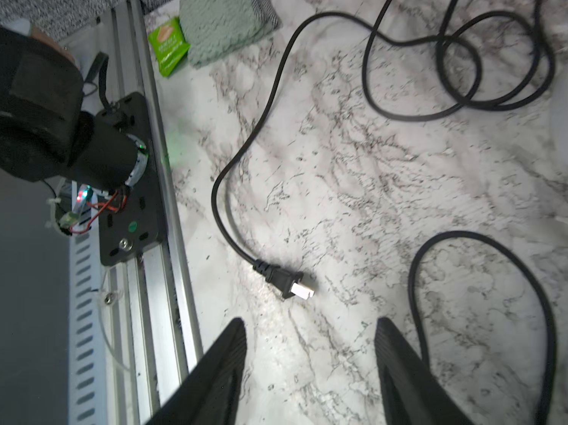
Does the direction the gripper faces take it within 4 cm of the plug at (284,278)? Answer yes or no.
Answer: no
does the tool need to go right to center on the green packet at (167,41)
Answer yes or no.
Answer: no
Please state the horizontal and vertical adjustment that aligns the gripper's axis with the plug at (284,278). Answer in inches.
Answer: 0.9 left, 2.4 down
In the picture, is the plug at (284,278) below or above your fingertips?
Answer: above
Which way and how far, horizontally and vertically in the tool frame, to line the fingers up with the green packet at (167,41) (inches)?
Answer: 7.8 left, 4.0 up
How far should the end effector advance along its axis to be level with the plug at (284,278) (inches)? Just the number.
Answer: 3.5
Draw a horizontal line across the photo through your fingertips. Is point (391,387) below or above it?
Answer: below
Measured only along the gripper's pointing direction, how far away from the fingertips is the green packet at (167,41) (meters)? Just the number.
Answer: 0.330
